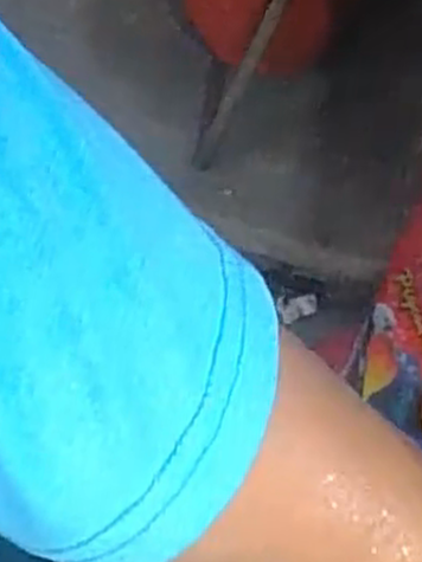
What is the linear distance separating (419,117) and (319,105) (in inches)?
5.99

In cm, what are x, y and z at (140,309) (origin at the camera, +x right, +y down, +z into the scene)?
(-1.5, 0.6, 19.9)

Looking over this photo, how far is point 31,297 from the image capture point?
18.3 centimetres

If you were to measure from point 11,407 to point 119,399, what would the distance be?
0.023 m

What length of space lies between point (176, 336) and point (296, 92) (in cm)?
125.9

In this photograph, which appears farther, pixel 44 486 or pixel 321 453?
pixel 321 453

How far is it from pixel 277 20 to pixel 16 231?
4.062 ft

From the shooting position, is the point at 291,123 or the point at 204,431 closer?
the point at 204,431

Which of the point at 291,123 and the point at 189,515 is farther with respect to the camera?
the point at 291,123

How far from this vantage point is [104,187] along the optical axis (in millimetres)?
198

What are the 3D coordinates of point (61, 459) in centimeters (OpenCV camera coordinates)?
(-3.1, 3.7, 19.8)

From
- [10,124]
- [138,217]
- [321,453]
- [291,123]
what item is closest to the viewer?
[10,124]

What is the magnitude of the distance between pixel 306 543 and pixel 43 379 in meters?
0.085

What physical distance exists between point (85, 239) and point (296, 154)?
129.7cm

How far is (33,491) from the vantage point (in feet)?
0.656

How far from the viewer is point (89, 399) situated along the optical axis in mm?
194

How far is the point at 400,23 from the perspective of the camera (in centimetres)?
133.4

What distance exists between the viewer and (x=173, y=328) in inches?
8.05

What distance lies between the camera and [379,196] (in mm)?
1423

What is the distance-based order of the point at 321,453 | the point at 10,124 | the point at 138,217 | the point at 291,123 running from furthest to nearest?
the point at 291,123
the point at 321,453
the point at 138,217
the point at 10,124

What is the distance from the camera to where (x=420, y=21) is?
4.371 ft

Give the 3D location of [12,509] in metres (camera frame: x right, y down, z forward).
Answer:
(-0.042, 0.048, 0.204)

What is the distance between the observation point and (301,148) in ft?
4.775
